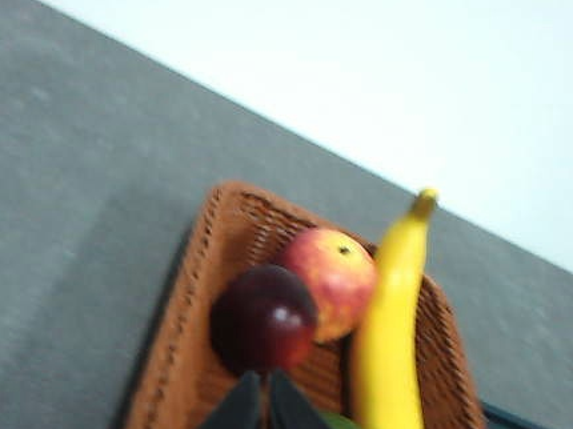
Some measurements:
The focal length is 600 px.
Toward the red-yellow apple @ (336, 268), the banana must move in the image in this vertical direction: up.
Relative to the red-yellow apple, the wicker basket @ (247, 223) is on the left in the image.
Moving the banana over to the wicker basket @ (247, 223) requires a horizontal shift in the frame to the left.
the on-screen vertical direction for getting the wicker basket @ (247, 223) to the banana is down
